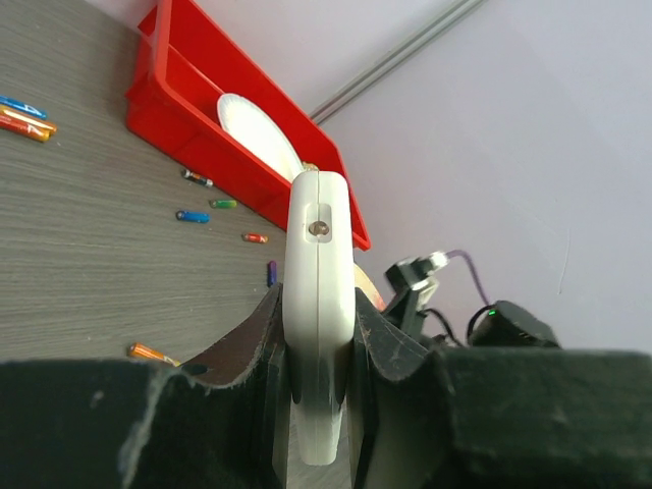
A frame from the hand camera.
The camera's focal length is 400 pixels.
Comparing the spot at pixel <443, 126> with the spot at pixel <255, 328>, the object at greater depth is the spot at pixel <443, 126>.
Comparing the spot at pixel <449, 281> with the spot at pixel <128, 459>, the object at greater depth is the spot at pixel <449, 281>.
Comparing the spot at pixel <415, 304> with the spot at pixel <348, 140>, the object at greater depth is the spot at pixel <348, 140>.
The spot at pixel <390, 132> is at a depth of 0.87 m.
